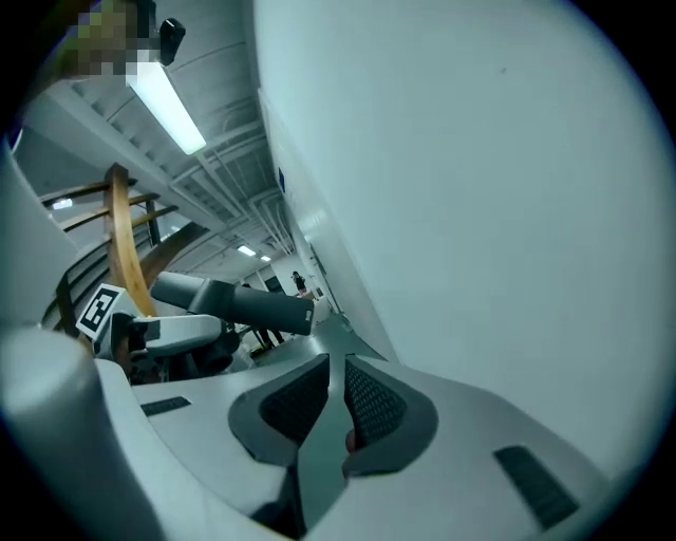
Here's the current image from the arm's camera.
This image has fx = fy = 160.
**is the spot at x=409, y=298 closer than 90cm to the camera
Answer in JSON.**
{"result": true}

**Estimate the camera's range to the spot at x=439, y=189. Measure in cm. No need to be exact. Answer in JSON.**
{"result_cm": 23}

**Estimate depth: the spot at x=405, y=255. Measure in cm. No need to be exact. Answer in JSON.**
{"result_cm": 41}

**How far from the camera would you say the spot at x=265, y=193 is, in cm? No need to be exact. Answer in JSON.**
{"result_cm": 211}

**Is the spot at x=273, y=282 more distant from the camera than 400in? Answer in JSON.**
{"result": false}

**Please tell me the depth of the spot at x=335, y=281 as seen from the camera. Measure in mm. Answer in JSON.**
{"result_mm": 1422}

